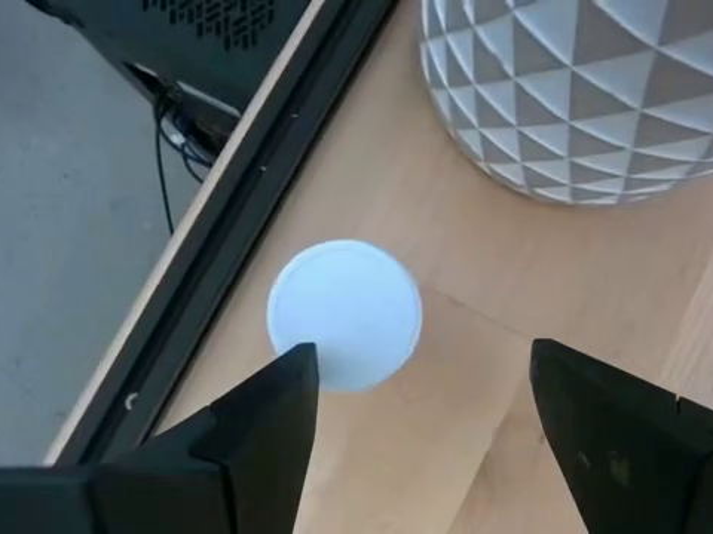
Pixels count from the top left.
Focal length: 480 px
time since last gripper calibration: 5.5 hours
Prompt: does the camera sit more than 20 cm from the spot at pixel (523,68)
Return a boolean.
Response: false

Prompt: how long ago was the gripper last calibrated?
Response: The gripper was last calibrated 5.5 hours ago.

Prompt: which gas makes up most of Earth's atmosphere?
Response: nitrogen

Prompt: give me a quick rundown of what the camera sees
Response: A round white lid-like object sits on a light wooden surface, with two black gripper fingers reaching in from the bottom. A white container with a raised triangle pattern is at the top right. Past the dark edge strip on the left there's a black device with cables over a grey floor.

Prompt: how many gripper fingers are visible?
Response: two

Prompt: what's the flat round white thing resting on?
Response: the light wooden surface

